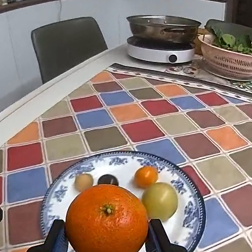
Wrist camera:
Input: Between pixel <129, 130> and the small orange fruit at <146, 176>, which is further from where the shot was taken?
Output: pixel <129, 130>
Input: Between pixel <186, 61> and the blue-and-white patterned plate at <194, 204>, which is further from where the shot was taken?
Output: pixel <186, 61>
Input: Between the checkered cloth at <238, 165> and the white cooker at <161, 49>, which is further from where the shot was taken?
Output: white cooker
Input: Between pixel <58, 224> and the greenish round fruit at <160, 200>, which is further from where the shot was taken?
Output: greenish round fruit at <160, 200>
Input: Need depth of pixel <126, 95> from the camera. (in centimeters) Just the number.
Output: 59.8
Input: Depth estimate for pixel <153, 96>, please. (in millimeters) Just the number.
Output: 591
